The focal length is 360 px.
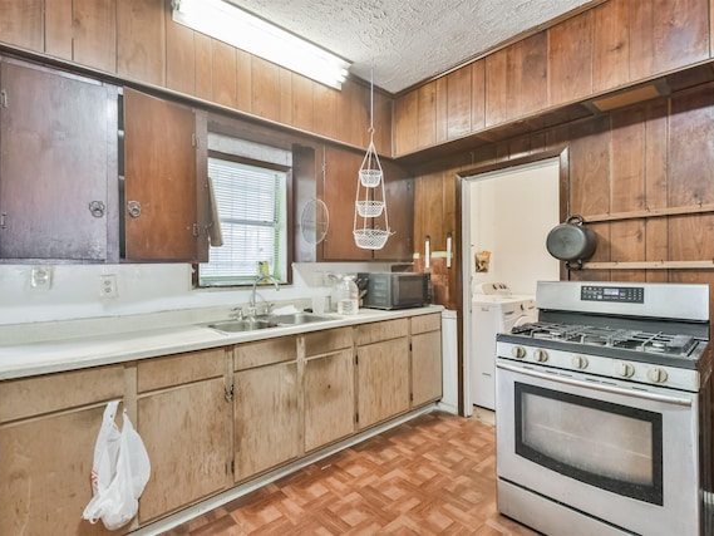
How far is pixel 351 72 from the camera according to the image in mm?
2815

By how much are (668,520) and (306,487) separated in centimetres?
165

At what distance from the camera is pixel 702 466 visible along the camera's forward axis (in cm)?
148

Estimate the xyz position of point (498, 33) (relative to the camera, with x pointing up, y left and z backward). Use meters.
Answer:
(1.50, -0.90, -2.36)

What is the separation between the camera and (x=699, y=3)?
1.78 metres

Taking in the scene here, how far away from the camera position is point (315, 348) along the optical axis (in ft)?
7.57

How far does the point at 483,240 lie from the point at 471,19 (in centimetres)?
275

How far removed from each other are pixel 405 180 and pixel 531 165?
1097 mm

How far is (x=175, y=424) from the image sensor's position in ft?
5.62

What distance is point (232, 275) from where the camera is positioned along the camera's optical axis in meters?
2.65

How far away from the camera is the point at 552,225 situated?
13.7 feet

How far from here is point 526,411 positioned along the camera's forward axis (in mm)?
1840

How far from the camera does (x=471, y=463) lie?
2.38 meters

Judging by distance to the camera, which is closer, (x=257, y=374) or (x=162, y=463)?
(x=162, y=463)

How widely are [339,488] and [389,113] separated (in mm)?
2852

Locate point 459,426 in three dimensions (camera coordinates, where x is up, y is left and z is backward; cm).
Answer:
(-126, -82, -295)

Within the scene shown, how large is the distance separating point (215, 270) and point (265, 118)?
109cm

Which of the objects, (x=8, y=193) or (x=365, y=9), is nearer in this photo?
(x=8, y=193)

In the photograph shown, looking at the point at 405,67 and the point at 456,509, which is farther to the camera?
the point at 405,67

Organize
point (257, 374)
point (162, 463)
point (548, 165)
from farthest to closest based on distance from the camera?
point (548, 165) → point (257, 374) → point (162, 463)

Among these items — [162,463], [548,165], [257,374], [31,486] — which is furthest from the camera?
[548,165]

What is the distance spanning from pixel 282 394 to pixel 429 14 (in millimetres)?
2401

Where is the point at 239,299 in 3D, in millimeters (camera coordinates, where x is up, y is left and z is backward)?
(-222, 841, -2541)
